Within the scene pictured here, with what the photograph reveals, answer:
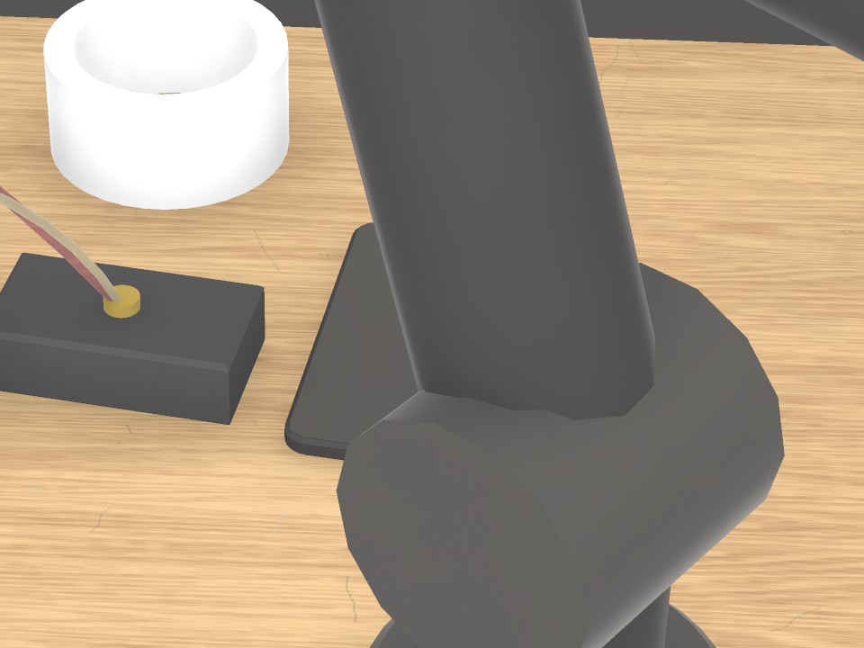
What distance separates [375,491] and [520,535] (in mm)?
54

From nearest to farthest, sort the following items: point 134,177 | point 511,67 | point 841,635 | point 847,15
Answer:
point 847,15 < point 511,67 < point 841,635 < point 134,177

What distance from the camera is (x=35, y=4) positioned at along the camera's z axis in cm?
244.9

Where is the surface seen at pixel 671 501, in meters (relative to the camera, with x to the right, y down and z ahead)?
(0.068, 0.050, 0.763)

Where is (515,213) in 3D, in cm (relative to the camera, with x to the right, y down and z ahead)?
(2.2, -2.9, 72.4)

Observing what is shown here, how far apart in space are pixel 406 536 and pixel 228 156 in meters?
0.360

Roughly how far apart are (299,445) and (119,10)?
0.253 meters

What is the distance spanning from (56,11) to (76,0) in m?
0.025

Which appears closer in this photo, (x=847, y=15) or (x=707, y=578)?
(x=847, y=15)

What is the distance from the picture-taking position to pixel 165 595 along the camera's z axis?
93.0 cm

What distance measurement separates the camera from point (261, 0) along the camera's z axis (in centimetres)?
246.4

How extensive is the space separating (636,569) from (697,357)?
67 millimetres

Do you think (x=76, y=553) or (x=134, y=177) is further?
(x=134, y=177)

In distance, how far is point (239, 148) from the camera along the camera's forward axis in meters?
1.106

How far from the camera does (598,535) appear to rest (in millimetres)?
741

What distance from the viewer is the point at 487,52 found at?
27.76 inches

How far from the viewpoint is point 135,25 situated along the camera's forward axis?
3.791 ft

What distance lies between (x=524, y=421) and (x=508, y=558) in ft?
0.127

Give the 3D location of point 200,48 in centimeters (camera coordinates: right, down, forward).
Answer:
(-10.0, -11.9, 116.5)

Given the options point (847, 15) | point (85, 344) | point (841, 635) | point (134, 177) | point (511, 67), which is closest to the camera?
point (847, 15)

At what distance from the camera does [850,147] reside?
1159 millimetres

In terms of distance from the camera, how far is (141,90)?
46.30 inches
